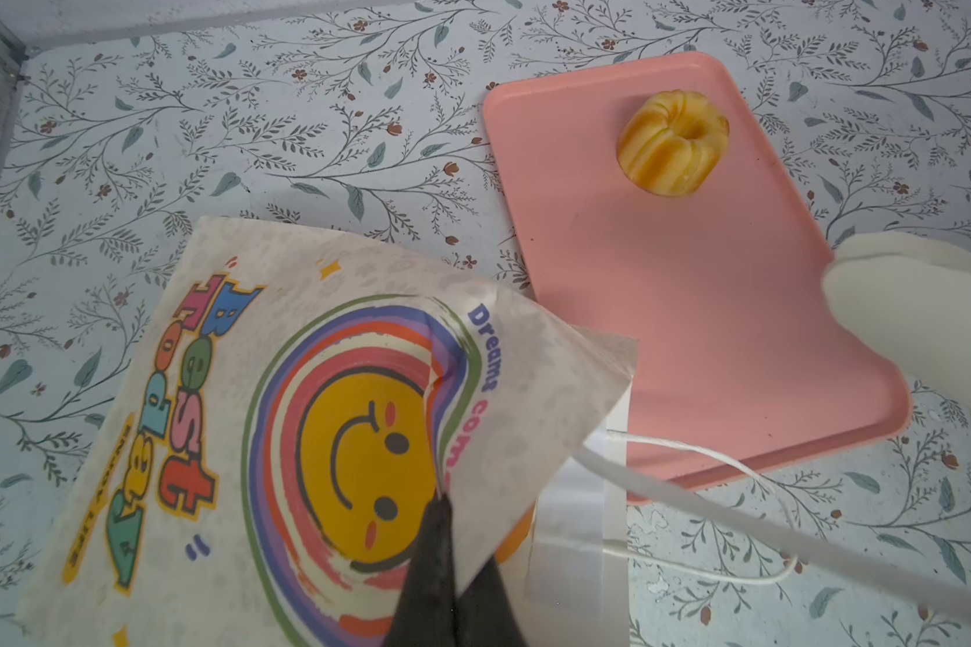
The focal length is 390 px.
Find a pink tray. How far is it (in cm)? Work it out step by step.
Location: (695, 275)
Endpoints: (571, 72), (789, 463)
Size in pixels = sqrt((789 - 571)^2 + (463 - 72)^2) = 448 px
Physical size ≈ 38.8 cm
Depth = focal length * physical size / size in pixels = 390 * 38.8 / 448 = 33.8 cm
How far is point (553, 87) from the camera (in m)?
0.419
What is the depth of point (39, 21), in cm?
45.3
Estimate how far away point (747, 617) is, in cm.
27.3
